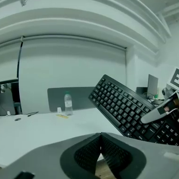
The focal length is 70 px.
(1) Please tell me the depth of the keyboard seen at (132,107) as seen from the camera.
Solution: 190 millimeters.
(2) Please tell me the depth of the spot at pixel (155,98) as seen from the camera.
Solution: 1217 millimeters.
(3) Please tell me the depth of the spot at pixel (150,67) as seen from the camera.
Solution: 1230 millimeters.
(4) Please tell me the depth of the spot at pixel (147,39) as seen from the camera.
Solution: 1017 millimeters.
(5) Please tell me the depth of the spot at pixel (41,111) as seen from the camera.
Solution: 897 millimeters.
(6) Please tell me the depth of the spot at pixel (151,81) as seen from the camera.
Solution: 917 millimeters.
